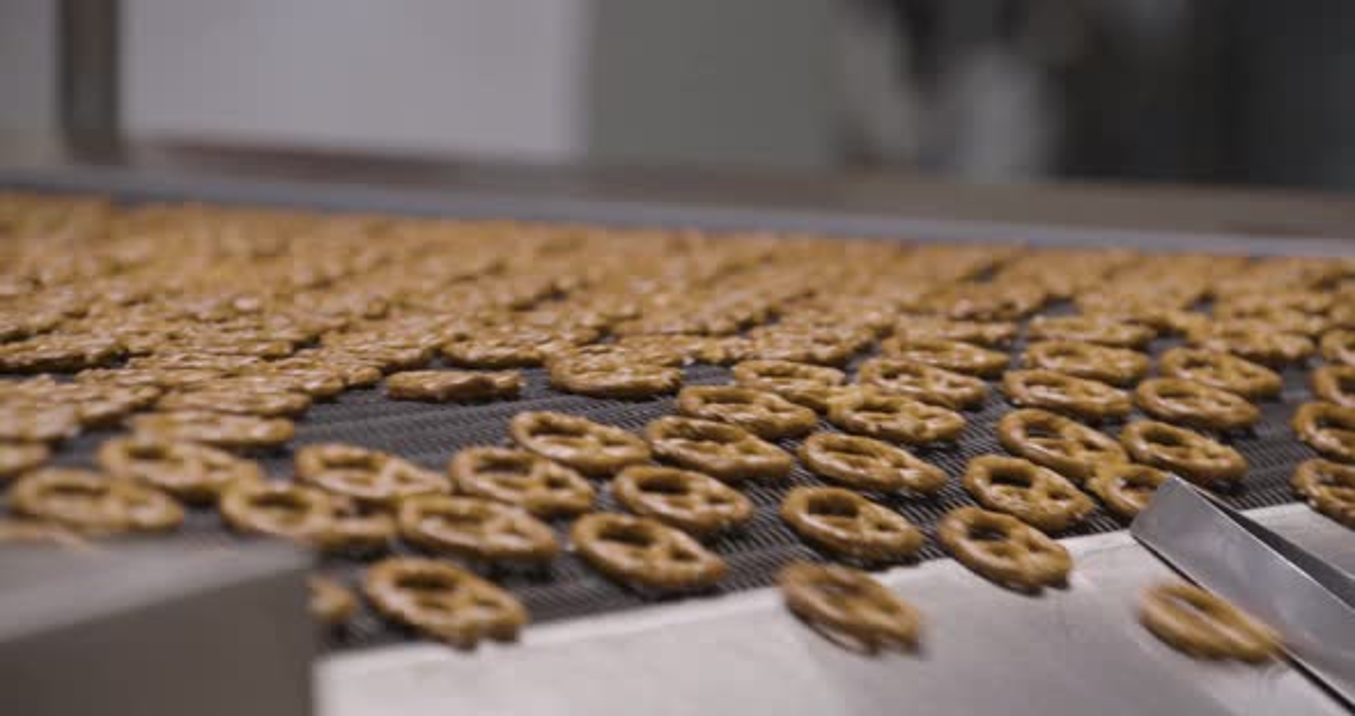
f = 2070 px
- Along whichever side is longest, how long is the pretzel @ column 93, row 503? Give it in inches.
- The physical length of the pretzel @ column 93, row 503 comes to roughly 1.9 inches.
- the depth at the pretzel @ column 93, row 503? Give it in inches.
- The camera sees the pretzel @ column 93, row 503 at a depth of 22.4 inches.
